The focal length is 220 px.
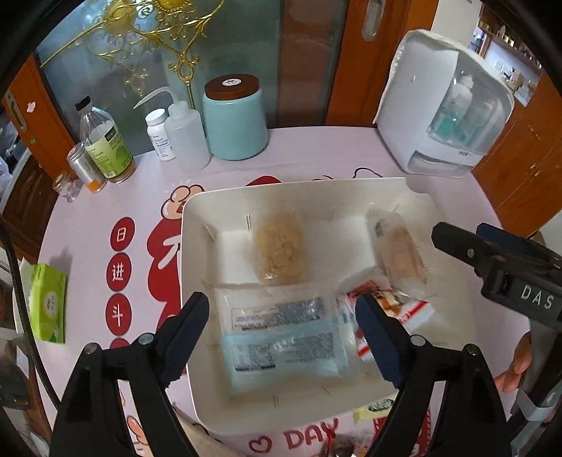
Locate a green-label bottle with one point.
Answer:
[105, 146]

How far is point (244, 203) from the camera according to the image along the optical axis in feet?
0.826

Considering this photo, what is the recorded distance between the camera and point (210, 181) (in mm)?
345

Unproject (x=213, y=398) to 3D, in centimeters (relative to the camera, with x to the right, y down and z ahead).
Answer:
(-6.4, 15.5, 16.0)

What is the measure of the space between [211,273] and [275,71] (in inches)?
15.50

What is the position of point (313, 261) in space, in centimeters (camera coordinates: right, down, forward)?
(4.6, 3.1, 28.7)

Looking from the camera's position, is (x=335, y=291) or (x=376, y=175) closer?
(x=335, y=291)

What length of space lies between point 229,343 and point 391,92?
50.4cm

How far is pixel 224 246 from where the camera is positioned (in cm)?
29.0

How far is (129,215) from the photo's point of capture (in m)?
0.310

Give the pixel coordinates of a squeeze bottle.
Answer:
[184,135]

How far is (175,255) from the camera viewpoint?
284 mm

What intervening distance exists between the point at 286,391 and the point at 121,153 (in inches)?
17.98

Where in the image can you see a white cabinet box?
(453, 112)

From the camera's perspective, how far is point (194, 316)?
0.093m

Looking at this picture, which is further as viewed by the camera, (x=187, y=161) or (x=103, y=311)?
(x=187, y=161)

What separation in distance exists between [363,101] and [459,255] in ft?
1.474

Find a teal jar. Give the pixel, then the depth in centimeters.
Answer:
(234, 117), 28.6 centimeters

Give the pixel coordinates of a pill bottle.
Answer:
[160, 135]

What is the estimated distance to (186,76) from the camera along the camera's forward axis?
29.0cm

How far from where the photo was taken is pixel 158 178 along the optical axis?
347mm

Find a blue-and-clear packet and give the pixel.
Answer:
(285, 338)

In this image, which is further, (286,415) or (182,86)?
(182,86)
